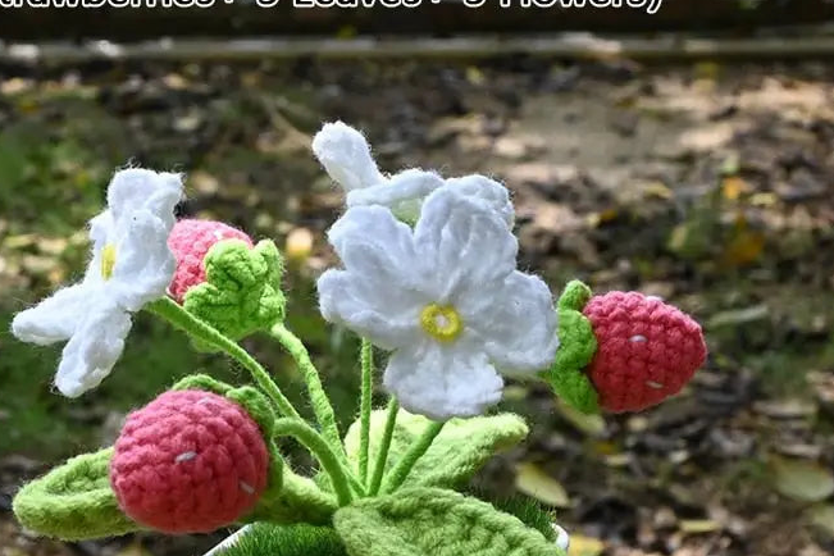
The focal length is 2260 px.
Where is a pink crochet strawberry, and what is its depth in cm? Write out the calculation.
Position in the image: (188, 463)
Edges: (109, 478), (267, 447)
Apparent size = sqrt((267 - 109)^2 + (478 - 447)^2) = 161 px
True size: about 3.2 cm
Distance from the camera = focal length * true size / apparent size = 2260 * 3.2 / 161 = 44.9 cm
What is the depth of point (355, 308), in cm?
45.8
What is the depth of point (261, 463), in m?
0.464
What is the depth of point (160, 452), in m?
0.446
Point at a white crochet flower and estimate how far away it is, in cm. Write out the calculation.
Position in the image: (441, 301)
Edges: (343, 214), (528, 376)
Apparent size = sqrt((528 - 343)^2 + (376 - 214)^2) = 246 px
True size: about 5.0 cm
Distance from the camera = focal length * true size / apparent size = 2260 * 5.0 / 246 = 45.9 cm
